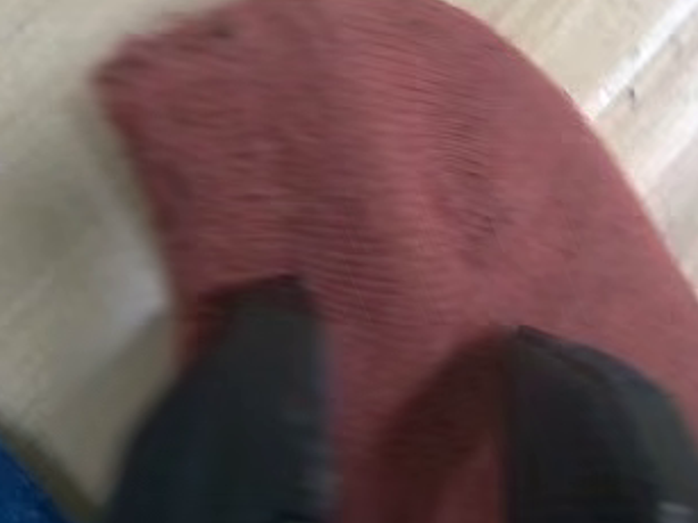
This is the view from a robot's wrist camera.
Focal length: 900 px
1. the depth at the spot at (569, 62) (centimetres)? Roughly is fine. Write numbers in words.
Fifteen centimetres.
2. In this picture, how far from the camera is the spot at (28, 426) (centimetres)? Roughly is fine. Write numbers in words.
Twelve centimetres.
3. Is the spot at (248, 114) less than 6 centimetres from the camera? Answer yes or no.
No.
